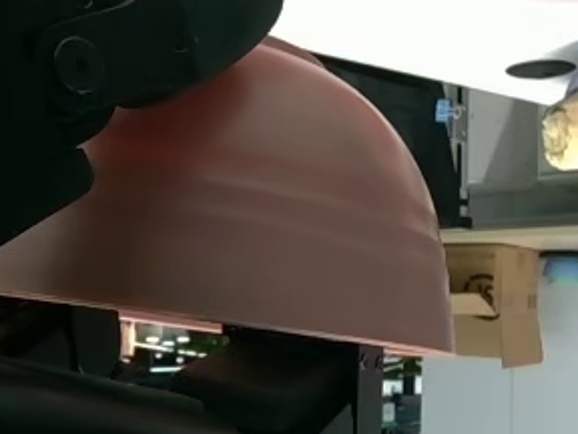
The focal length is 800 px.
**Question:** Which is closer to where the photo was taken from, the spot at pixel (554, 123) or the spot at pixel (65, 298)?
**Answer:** the spot at pixel (65, 298)

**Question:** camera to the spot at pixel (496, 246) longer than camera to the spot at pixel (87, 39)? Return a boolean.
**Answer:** true

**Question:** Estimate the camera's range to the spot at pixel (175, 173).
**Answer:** 114 mm

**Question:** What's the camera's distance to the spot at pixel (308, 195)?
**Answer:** 119 mm

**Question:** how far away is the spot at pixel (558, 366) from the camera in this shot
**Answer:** 2002 mm

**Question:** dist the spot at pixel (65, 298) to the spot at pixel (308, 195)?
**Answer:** 38 mm

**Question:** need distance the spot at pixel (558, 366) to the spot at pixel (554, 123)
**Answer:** 1503 mm

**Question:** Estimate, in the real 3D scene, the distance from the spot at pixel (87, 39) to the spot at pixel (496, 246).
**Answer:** 1913 mm

